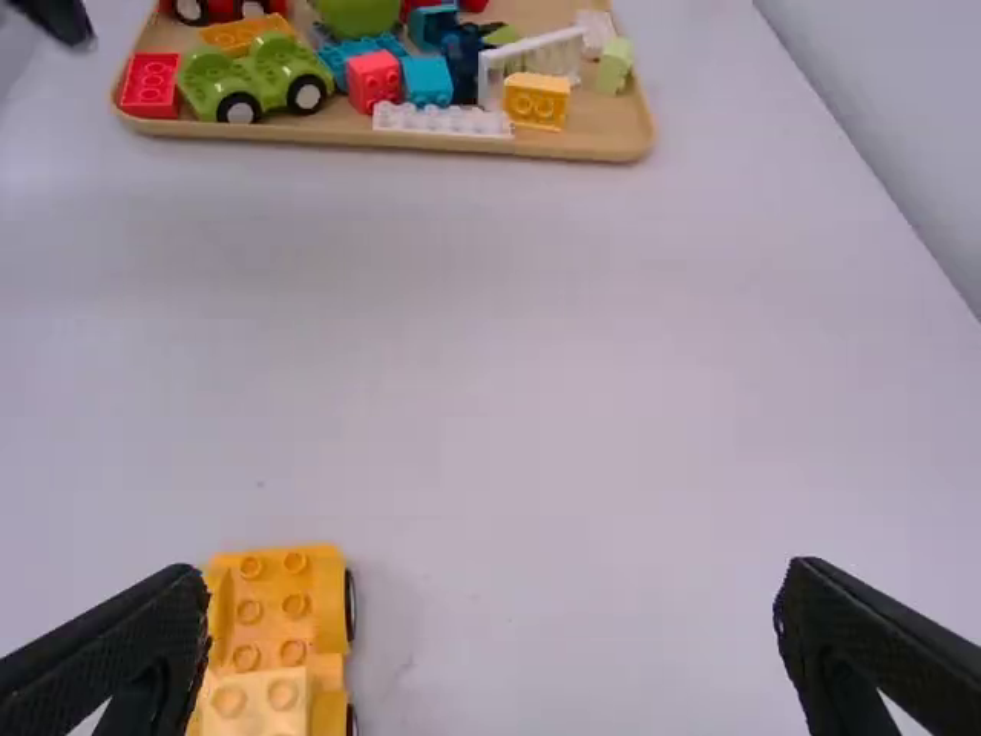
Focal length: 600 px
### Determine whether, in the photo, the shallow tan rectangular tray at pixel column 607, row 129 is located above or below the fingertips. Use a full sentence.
In the photo, the shallow tan rectangular tray at pixel column 607, row 129 is above the fingertips.

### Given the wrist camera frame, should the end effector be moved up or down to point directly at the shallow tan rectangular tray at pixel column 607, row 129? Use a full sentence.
In the camera picture, the jaws need to travel toward the shallow tan rectangular tray by going up.

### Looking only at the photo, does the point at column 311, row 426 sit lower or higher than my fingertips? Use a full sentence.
The point at column 311, row 426 is higher in the photo.

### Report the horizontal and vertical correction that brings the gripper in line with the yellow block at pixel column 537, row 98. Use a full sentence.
For a straight-on approach to the yellow block at pixel column 537, row 98, shift the end effector 0.029 meters right and 0.063 meters up.

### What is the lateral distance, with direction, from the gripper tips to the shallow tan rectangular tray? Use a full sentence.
Centering the tool tip on the shallow tan rectangular tray calls for a sideways translation of 0.085 meters right.

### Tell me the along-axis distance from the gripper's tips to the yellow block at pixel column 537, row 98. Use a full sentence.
For the fingertips to be even with the yellow block at pixel column 537, row 98, the arm must advance 0.402 meters.

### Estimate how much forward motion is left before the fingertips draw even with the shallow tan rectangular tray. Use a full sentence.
The approach depth from the fingertips to the shallow tan rectangular tray is about 0.421 meters.

